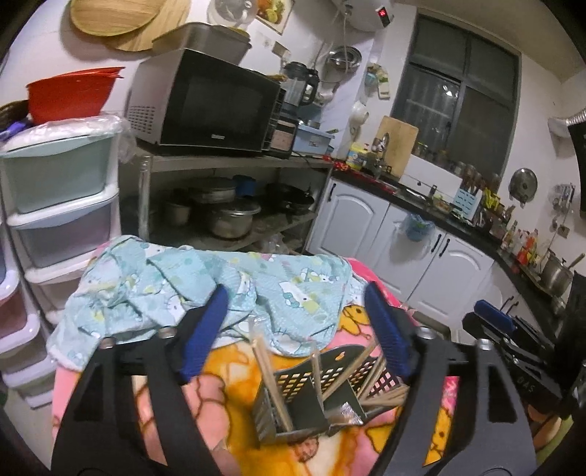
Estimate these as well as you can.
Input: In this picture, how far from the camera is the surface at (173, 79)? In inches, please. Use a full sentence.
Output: From the viewpoint of this photo, the surface at (173, 79) is 15.1 inches away.
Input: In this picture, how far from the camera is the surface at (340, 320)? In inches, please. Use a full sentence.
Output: From the viewpoint of this photo, the surface at (340, 320) is 18.7 inches away.
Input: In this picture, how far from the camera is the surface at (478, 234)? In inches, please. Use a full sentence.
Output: From the viewpoint of this photo, the surface at (478, 234) is 47.8 inches away.
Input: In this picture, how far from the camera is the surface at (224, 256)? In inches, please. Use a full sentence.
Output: From the viewpoint of this photo, the surface at (224, 256) is 21.9 inches away.
